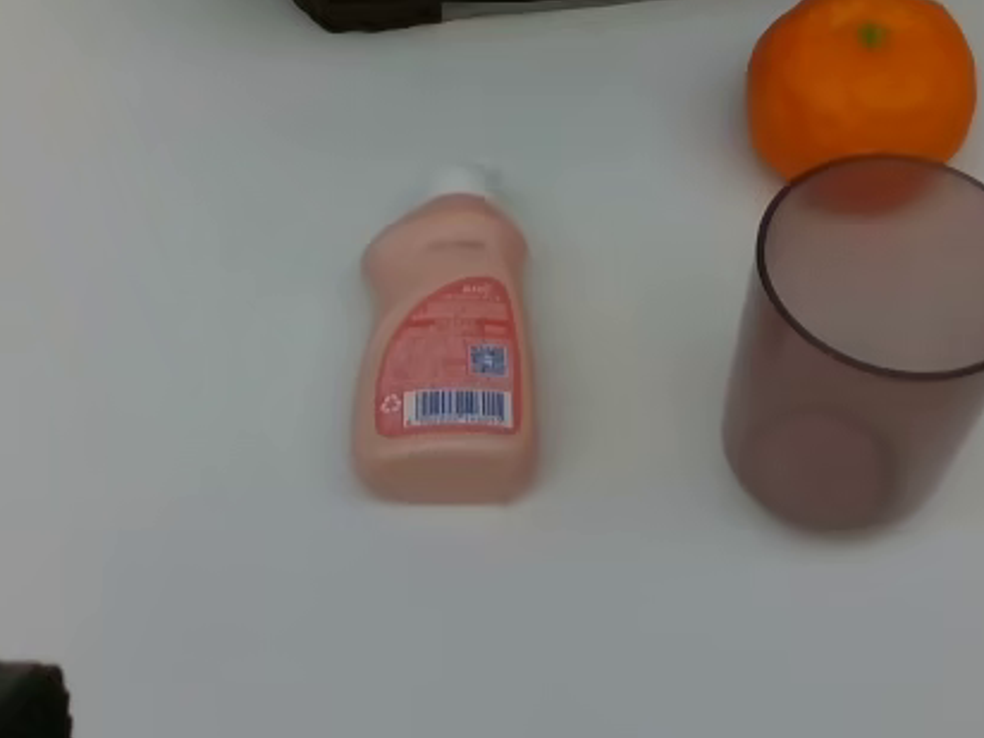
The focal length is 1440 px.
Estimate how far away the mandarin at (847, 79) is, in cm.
45.7
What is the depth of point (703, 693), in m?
0.407
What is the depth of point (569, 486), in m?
0.440
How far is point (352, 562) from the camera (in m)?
0.423
